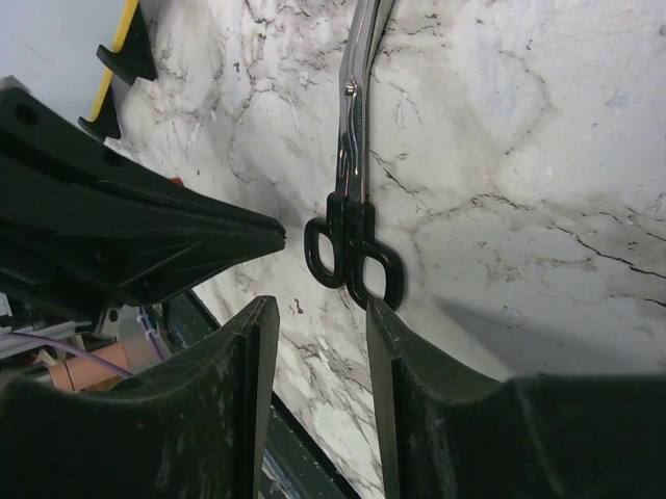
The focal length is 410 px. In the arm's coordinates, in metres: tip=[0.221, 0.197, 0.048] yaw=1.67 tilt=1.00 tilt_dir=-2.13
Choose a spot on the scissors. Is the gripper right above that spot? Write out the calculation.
Scissors: pixel (348, 226)
Where the gripper would land: (384, 282)
Error right in the image ~ -0.019 m
Error up in the image ~ 0.021 m
Image right, in the arm's axes = (cos(yaw), sin(yaw)) = (cos(1.67), sin(1.67)) = (-0.099, 0.995)
Image up, in the arm's axes = (-sin(yaw), cos(yaw)) = (-0.995, -0.099)
Move = error right * image right + error up * image up = -0.019 * (-0.099, 0.995) + 0.021 * (-0.995, -0.099) = (-0.019, -0.021) m
Target = tip + move = (0.221, 0.197) + (-0.019, -0.021) = (0.202, 0.176) m
Length of the move = sqrt((-0.019)**2 + (-0.021)**2) = 0.028 m
Lined up (within 0.02 m)? 0.028 >= 0.02, so no
